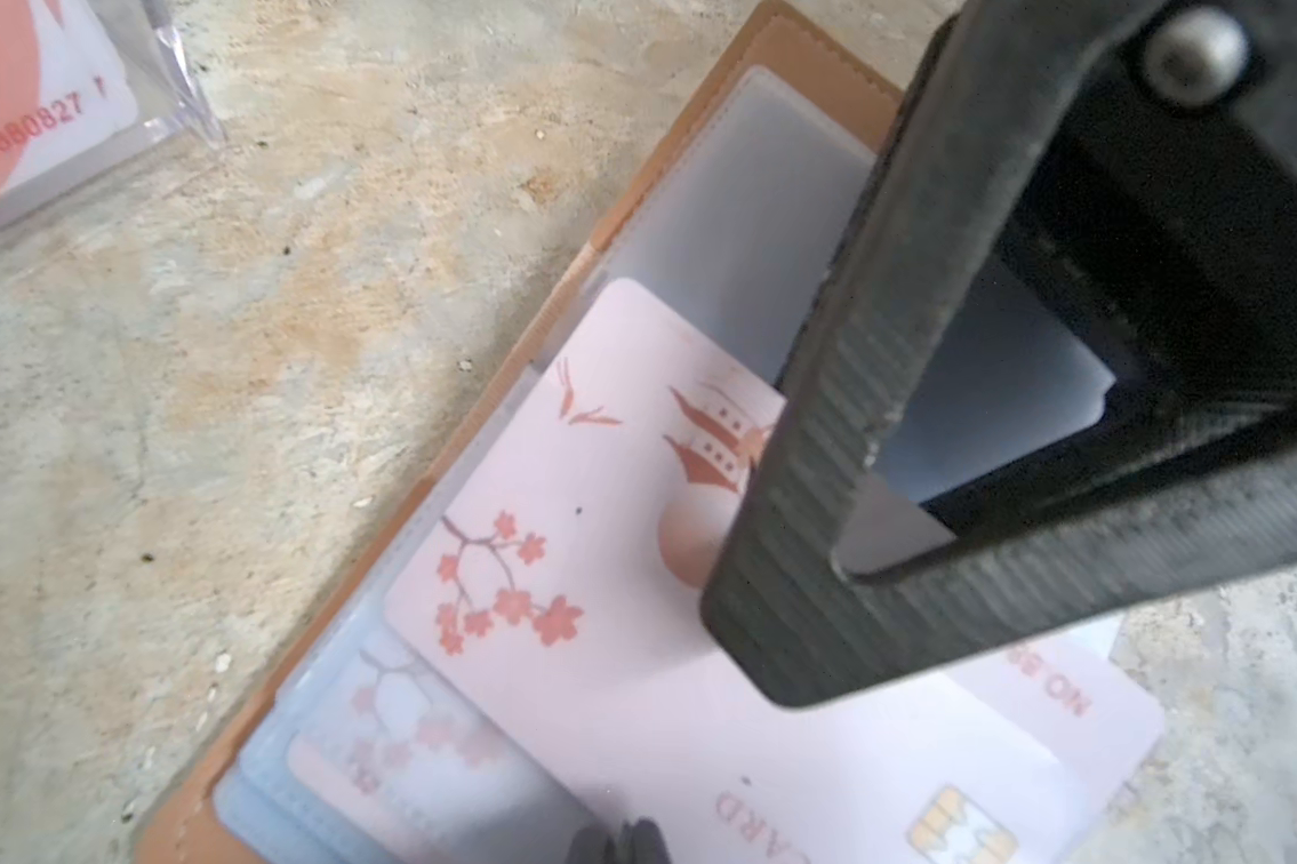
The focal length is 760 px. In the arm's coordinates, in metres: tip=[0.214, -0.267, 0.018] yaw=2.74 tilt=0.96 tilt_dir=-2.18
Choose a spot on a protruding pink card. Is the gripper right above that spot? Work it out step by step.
Protruding pink card: pixel (695, 738)
Spot straight below the gripper: (601, 848)
Error right in the image ~ 0.010 m
Error up in the image ~ 0.012 m
Image right, in the arm's axes = (cos(yaw), sin(yaw)) = (cos(2.74), sin(2.74)) = (-0.920, 0.391)
Image up, in the arm's axes = (-sin(yaw), cos(yaw)) = (-0.391, -0.920)
Move = error right * image right + error up * image up = 0.010 * (-0.920, 0.391) + 0.012 * (-0.391, -0.920) = (-0.014, -0.007) m
Goal = tip + move = (0.214, -0.267) + (-0.014, -0.007) = (0.200, -0.274) m
Length of the move = sqrt((-0.014)**2 + (-0.007)**2) = 0.016 m
Lined up (within 0.02 m)? 0.016 < 0.02, so yes
